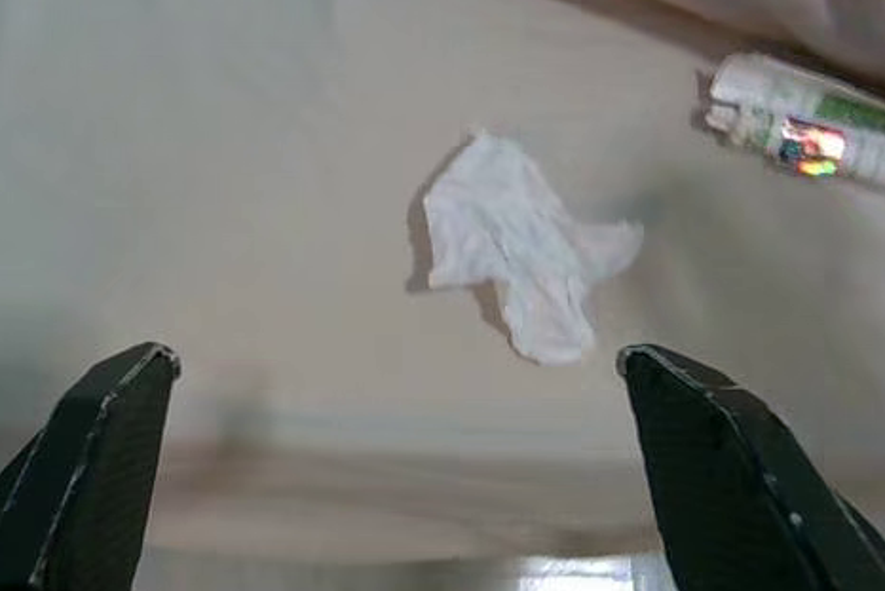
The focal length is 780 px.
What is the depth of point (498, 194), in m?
0.34
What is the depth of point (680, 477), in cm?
9.5
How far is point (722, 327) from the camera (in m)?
0.32
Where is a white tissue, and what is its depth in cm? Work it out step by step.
Location: (500, 227)
Opposite edges: (429, 190), (586, 294)
Size in the image = √((586 - 429)² + (294 - 190)²) = 188 px
Physical size ≈ 7.9 cm
Depth = focal length · physical size / size in the image = 780 · 7.9 / 188 = 32.8 cm
